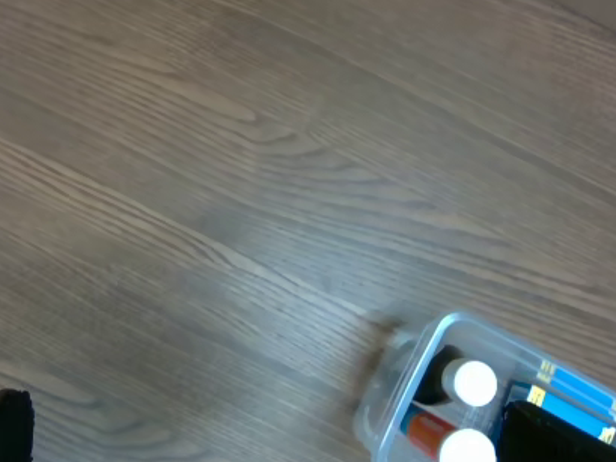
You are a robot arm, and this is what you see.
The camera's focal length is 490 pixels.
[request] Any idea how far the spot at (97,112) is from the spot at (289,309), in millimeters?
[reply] My estimate is 244 mm.
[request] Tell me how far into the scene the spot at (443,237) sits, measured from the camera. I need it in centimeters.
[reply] 46.6 cm.
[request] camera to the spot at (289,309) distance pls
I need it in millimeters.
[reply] Somewhere near 427 mm.
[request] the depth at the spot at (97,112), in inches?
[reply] Roughly 16.6 in.
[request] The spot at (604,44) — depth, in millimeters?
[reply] Its depth is about 535 mm.
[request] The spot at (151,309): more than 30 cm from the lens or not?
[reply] Yes
